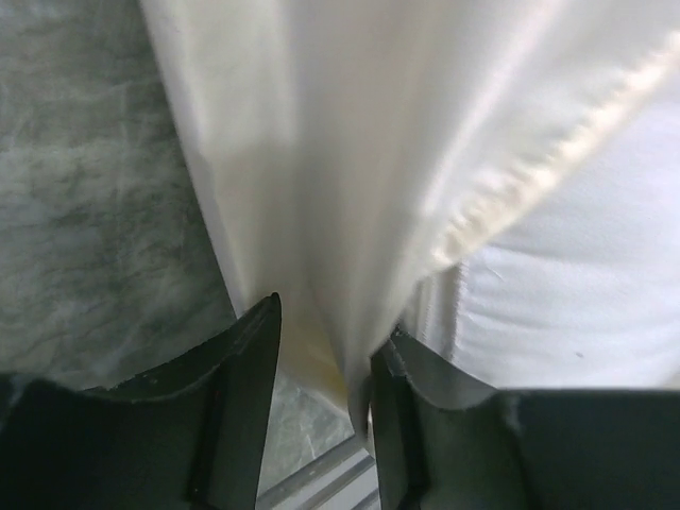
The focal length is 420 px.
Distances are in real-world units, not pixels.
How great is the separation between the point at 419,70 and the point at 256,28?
52 millimetres

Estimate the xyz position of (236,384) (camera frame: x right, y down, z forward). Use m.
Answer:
(-0.022, 0.027, 0.088)

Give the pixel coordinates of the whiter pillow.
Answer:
(575, 308)

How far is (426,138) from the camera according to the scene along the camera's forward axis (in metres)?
0.126

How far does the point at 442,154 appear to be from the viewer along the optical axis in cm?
12.8

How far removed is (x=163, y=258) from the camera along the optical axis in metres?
0.156

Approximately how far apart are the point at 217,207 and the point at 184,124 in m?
0.028

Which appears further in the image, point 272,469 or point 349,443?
point 349,443

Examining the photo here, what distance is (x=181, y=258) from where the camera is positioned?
0.161 m

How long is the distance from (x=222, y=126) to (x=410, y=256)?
0.240ft

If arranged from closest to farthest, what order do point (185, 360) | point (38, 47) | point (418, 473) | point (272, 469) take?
point (418, 473)
point (185, 360)
point (38, 47)
point (272, 469)

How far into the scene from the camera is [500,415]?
34 millimetres

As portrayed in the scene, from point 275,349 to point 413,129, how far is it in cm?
8.3

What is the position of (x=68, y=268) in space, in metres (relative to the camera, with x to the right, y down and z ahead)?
(-0.088, 0.003, 0.134)

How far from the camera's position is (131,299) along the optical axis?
0.490ft

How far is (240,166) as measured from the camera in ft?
0.450

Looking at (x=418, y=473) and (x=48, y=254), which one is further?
(x=48, y=254)

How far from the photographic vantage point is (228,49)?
12.8 cm
